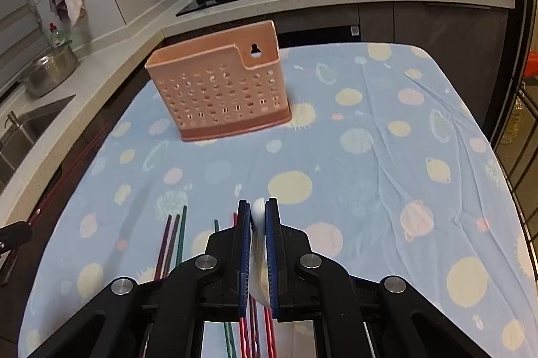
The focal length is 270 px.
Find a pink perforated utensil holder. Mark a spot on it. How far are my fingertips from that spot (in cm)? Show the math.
Where the fingertips would meet: at (261, 217), depth ≈ 12.9 cm
Pink perforated utensil holder: at (219, 84), depth ≈ 36.2 cm
Forward = object depth - fingertip depth = 36.2 - 12.9 = 23.3 cm
Right of the fingertips ≈ -5.5 cm
Down from the fingertips ≈ -11.6 cm
Distance = sqrt(forward^2 + right^2 + down^2) = sqrt(23.3^2 + (-5.5)^2 + (-11.6)^2) = 26.6 cm
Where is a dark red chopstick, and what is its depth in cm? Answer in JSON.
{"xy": [270, 326], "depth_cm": 21.2}
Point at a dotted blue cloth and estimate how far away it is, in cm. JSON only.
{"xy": [382, 165], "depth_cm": 31.5}
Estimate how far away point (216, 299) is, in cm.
6.2
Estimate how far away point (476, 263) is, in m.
0.19
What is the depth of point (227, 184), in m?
0.35
